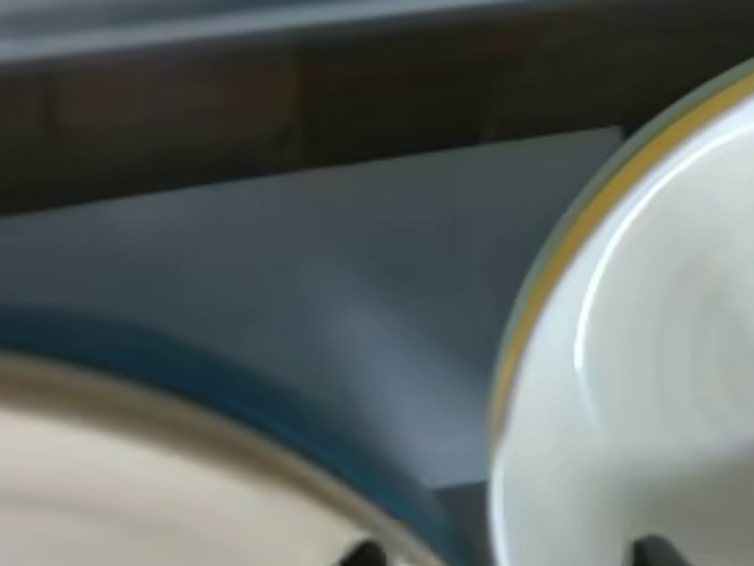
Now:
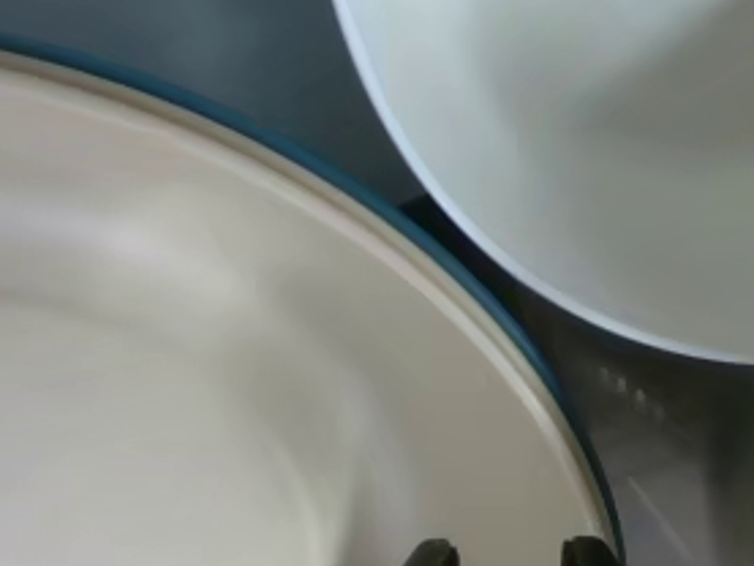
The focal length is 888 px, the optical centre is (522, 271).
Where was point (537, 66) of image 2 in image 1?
[611, 465]
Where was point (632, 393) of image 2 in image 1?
out of view
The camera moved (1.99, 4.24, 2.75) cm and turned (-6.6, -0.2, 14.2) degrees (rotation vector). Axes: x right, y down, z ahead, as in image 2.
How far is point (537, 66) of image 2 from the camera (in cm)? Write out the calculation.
Match in image 1: (611, 465)
Lens distortion: small
Without the rotation = (611, 465) rotated by (6.6, 0.2, -14.2) degrees = (644, 334)
Disparity in y = 334 - 66 = 268 px
Pixels from centre = 334 - 271 = 63 px
Depth = (focal length × move down - pixels from centre × move ahead) / disparity = (888 × 4.24 - 63 × 2.75) / 268 = (3765.12 - 173.25) / 268 = 3591.87 / 268 = 13.4 cm
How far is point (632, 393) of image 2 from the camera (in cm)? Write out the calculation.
Match in image 1: out of view, so can't triangulate
Depth ≈ 19.4 cm
